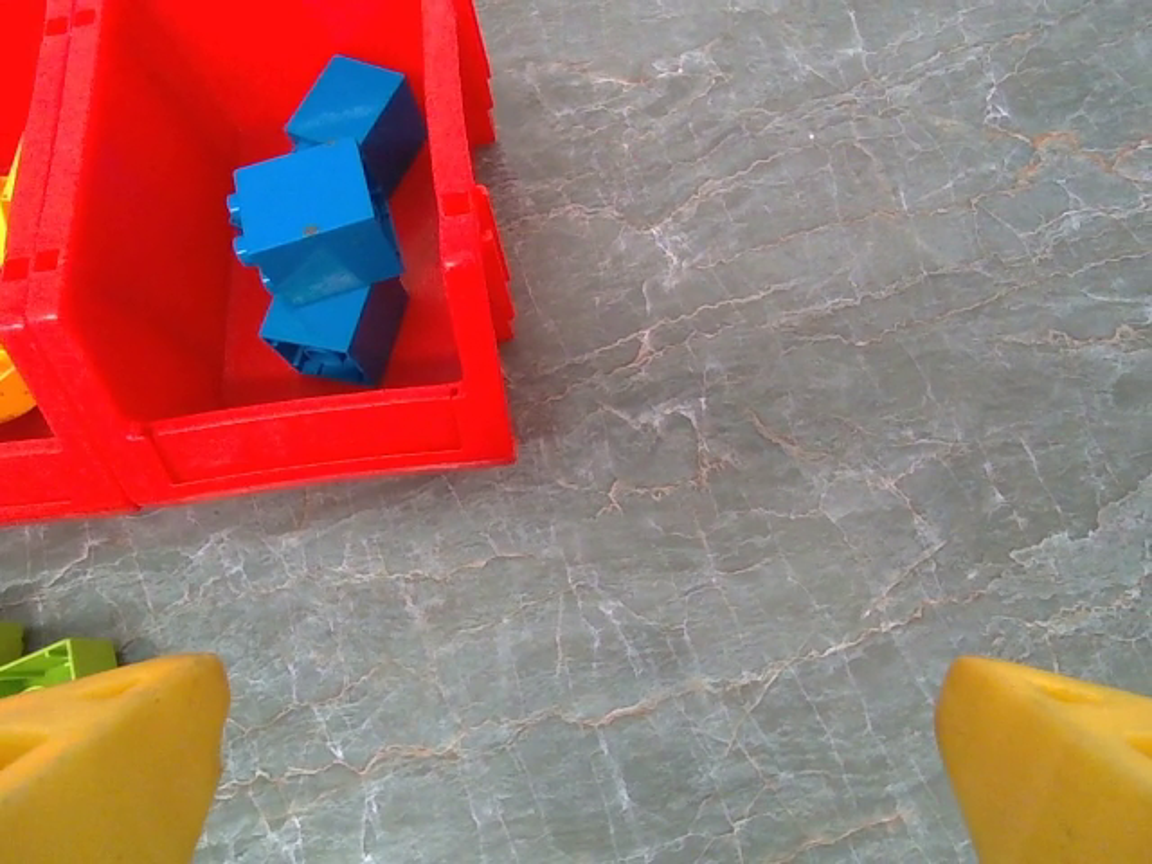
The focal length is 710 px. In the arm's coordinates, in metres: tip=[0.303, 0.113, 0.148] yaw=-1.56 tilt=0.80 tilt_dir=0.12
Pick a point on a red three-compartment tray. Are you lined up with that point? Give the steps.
Red three-compartment tray: pixel (137, 99)
Spot straight below the gripper: (632, 683)
Gap right in the picture ≈ -0.154 m
Gap up in the picture ≈ 0.180 m
Picture right, in the arm's axes = (cos(yaw), sin(yaw)) = (cos(-1.56), sin(-1.56)) = (0.011, -1.000)
Picture up, in the arm's axes = (-sin(yaw), cos(yaw)) = (1.000, 0.011)
Move = gap right * picture right + gap up * picture up = -0.154 * (0.011, -1.000) + 0.180 * (1.000, 0.011) = (0.178, 0.156) m
New position = tip + move = (0.303, 0.113) + (0.178, 0.156) = (0.481, 0.269) m
Length of the move = sqrt(0.178^2 + 0.156^2) = 0.237 m
Lined up (within 0.02 m)? 0.237 >= 0.02, so no
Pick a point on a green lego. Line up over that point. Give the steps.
Green lego: pixel (65, 661)
Spot straight below the gripper: (632, 683)
Gap right in the picture ≈ -0.172 m
Gap up in the picture ≈ 0.006 m
Picture right, in the arm's axes = (cos(yaw), sin(yaw)) = (cos(-1.56), sin(-1.56)) = (0.011, -1.000)
Picture up, in the arm's axes = (-sin(yaw), cos(yaw)) = (1.000, 0.011)
Move = gap right * picture right + gap up * picture up = -0.172 * (0.011, -1.000) + 0.006 * (1.000, 0.011) = (0.004, 0.172) m
New position = tip + move = (0.303, 0.113) + (0.004, 0.172) = (0.307, 0.285) m
Length of the move = sqrt(0.004^2 + 0.172^2) = 0.172 m
Lined up before the move (within 0.02 m)? 0.172 >= 0.02, so no
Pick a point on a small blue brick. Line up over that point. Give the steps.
Small blue brick: pixel (357, 99)
Spot straight below the gripper: (632, 683)
Gap right in the picture ≈ -0.094 m
Gap up in the picture ≈ 0.201 m
Picture right, in the arm's axes = (cos(yaw), sin(yaw)) = (cos(-1.56), sin(-1.56)) = (0.011, -1.000)
Picture up, in the arm's axes = (-sin(yaw), cos(yaw)) = (1.000, 0.011)
Move = gap right * picture right + gap up * picture up = -0.094 * (0.011, -1.000) + 0.201 * (1.000, 0.011) = (0.200, 0.096) m
New position = tip + move = (0.303, 0.113) + (0.200, 0.096) = (0.503, 0.209) m
Length of the move = sqrt(0.200^2 + 0.096^2) = 0.222 m
Lined up before the move (within 0.02 m)? 0.222 >= 0.02, so no
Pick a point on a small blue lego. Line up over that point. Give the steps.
Small blue lego: pixel (317, 234)
Spot straight below the gripper: (632, 683)
Gap right in the picture ≈ -0.085 m
Gap up in the picture ≈ 0.122 m
Picture right, in the arm's axes = (cos(yaw), sin(yaw)) = (cos(-1.56), sin(-1.56)) = (0.011, -1.000)
Picture up, in the arm's axes = (-sin(yaw), cos(yaw)) = (1.000, 0.011)
Move = gap right * picture right + gap up * picture up = -0.085 * (0.011, -1.000) + 0.122 * (1.000, 0.011) = (0.121, 0.086) m
New position = tip + move = (0.303, 0.113) + (0.121, 0.086) = (0.424, 0.199) m
Length of the move = sqrt(0.121^2 + 0.086^2) = 0.148 m
Lined up before the move (within 0.02 m)? 0.148 >= 0.02, so no
